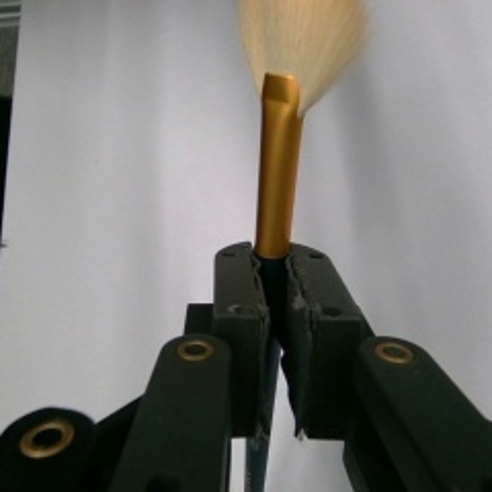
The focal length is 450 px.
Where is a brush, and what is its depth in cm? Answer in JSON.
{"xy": [304, 35], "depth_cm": 8.3}
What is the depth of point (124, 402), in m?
0.18
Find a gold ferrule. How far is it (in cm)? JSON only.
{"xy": [281, 119], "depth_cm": 8.3}
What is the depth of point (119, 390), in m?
0.18
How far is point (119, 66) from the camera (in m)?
0.24
